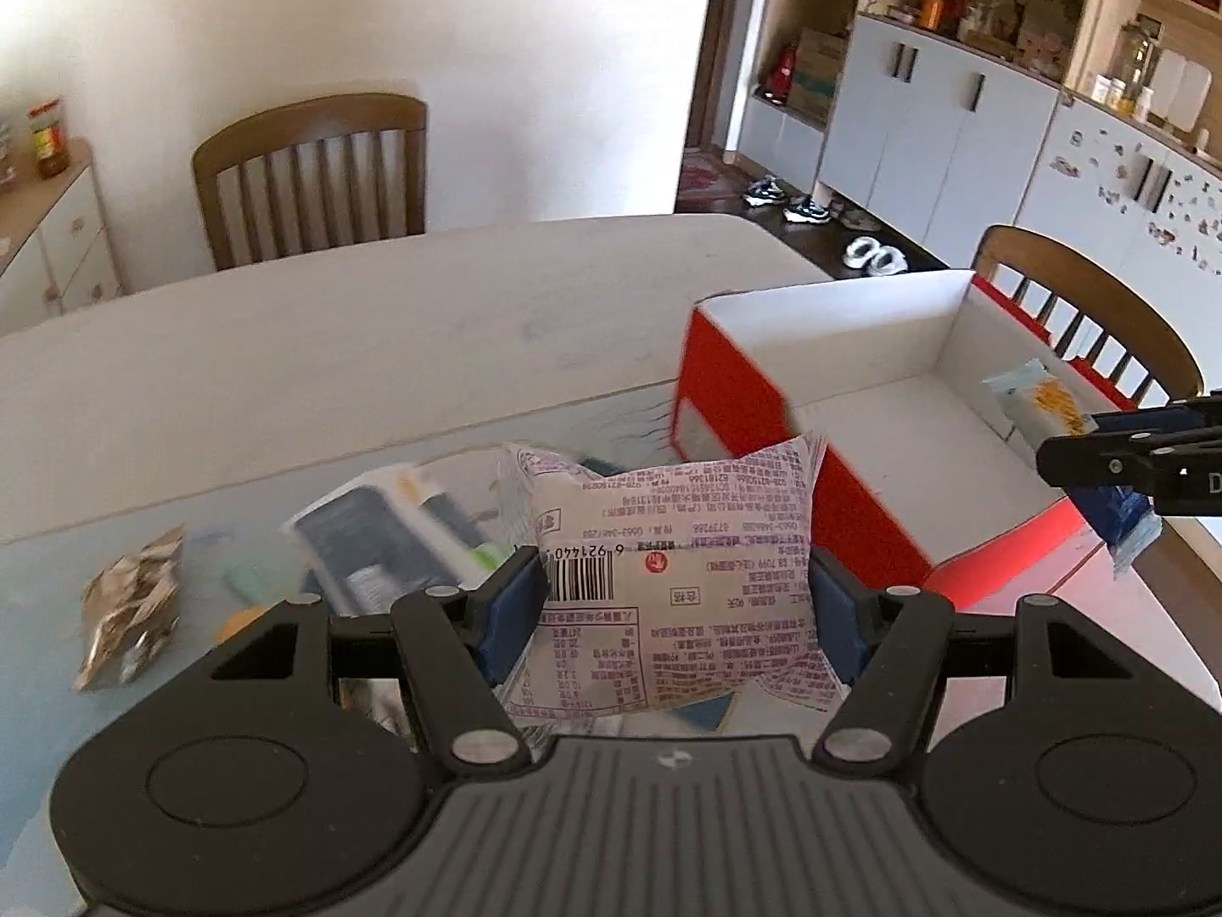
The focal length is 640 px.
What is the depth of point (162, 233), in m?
0.90
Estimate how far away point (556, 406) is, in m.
0.45
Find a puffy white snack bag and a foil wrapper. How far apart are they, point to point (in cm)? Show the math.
Puffy white snack bag: pixel (676, 571), depth ≈ 13.5 cm
Foil wrapper: pixel (134, 578), depth ≈ 23.6 cm
Difference across the image ≈ 28.4 cm
Depth difference = 23.6 - 13.5 = 10.1 cm
Total distance = √(difference across the image² + depth difference²) = √(28.4² + 10.1²) = 30.1 cm
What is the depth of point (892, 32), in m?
2.03
